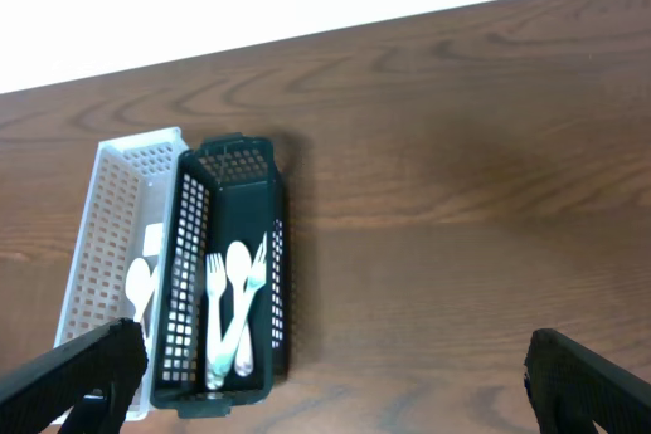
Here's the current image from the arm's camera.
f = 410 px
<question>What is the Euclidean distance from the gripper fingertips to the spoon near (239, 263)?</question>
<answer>43.6 cm</answer>
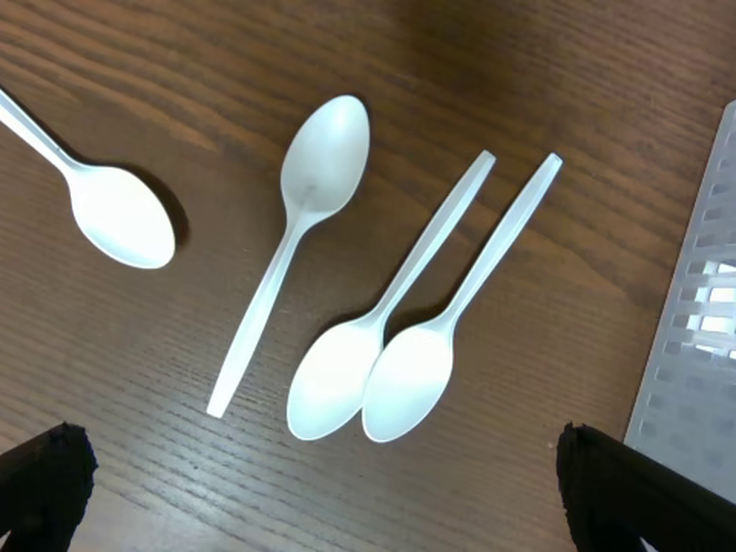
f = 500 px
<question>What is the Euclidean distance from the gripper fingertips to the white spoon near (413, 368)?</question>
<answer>15.2 cm</answer>
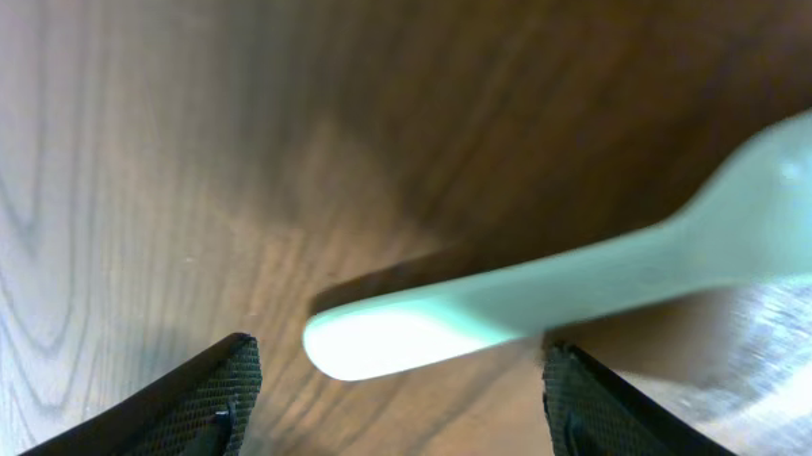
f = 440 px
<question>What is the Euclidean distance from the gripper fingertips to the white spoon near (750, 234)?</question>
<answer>6.9 cm</answer>
